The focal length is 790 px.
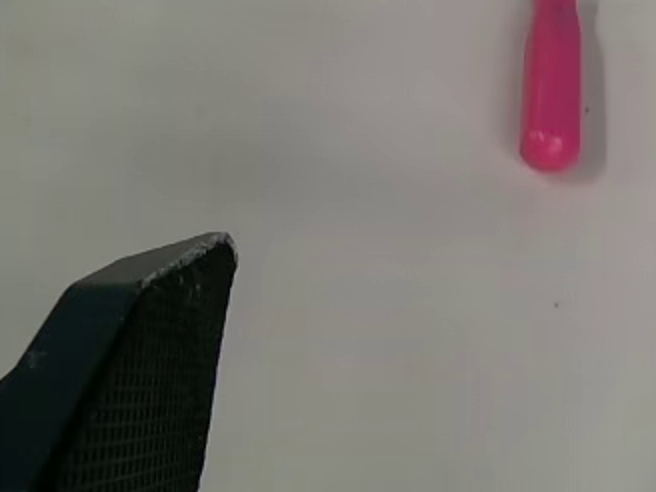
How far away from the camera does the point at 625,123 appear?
268 millimetres

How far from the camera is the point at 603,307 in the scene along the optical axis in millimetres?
239

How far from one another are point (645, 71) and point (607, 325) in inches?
4.13

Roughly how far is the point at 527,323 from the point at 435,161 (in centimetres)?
6.6

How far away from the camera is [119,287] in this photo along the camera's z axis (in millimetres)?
78

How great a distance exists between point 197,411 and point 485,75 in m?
0.221

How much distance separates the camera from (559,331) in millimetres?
237

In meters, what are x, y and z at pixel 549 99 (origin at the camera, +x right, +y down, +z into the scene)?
(0.074, -0.050, 0.254)

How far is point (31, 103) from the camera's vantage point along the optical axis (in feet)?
0.953

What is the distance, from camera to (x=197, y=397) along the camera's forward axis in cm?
9.2

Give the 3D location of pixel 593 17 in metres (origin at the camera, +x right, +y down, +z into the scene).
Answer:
(0.103, -0.090, 0.290)

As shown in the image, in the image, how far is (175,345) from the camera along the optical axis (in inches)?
3.32

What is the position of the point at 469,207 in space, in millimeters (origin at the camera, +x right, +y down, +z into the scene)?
(48, -13, 260)

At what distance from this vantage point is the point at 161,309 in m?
0.081

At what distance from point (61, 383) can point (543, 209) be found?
213mm

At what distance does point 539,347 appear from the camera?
235 mm
